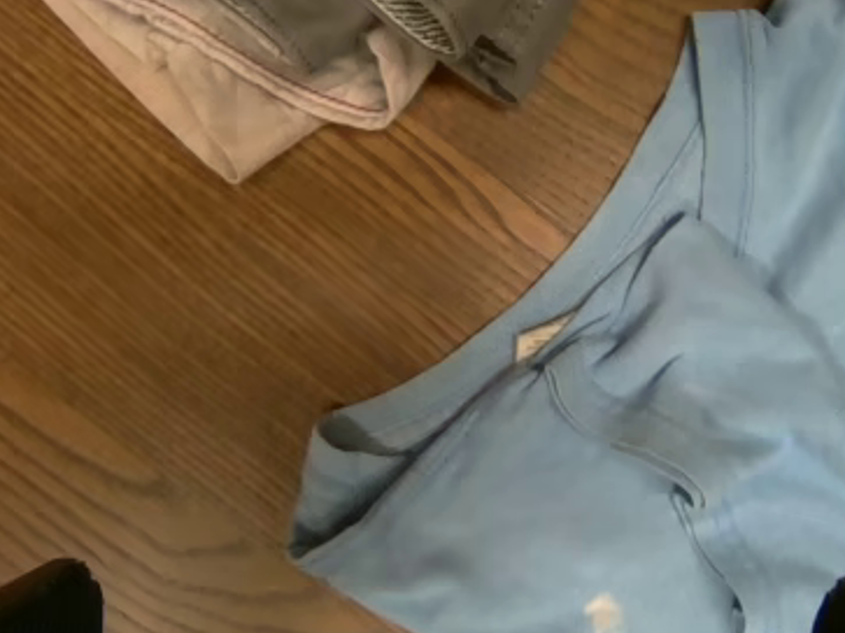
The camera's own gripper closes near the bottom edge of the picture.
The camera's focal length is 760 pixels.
Compute the up-down displacement of the beige garment located at (173, 43) from the gripper's pointing axis in the end effector's frame. Answer in centimetres. -> up: 5.0cm
how far the blue T-shirt located at (841, 371) from gripper fingers
Answer in centimetres. -> around 23.2cm
Left or right of the claw is the beige garment located at (173, 43)? -> left
